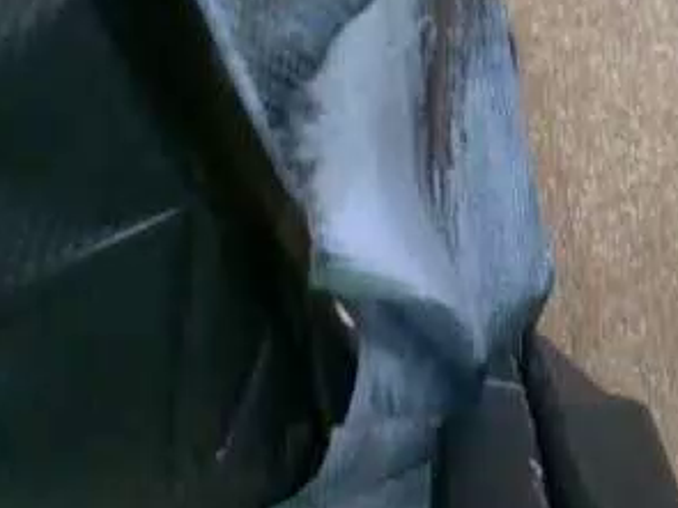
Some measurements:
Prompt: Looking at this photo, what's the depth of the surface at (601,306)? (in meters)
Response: 0.324 m

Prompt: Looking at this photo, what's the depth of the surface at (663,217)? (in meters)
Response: 0.330 m

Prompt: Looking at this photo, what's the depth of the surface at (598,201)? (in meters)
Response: 0.342 m

